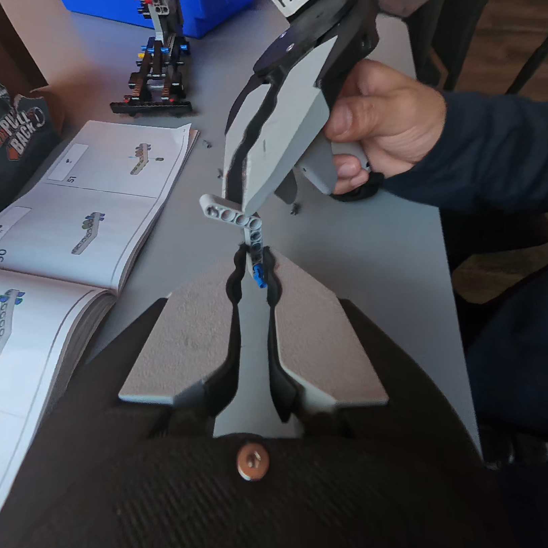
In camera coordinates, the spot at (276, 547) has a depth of 4.1 centimeters.
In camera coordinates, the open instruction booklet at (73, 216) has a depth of 21.5 centimeters.
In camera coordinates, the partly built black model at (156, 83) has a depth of 30.0 centimeters.
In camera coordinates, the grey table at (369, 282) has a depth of 20.5 centimeters.
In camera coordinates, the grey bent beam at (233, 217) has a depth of 12.2 centimeters.
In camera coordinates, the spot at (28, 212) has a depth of 21.3 centimeters.
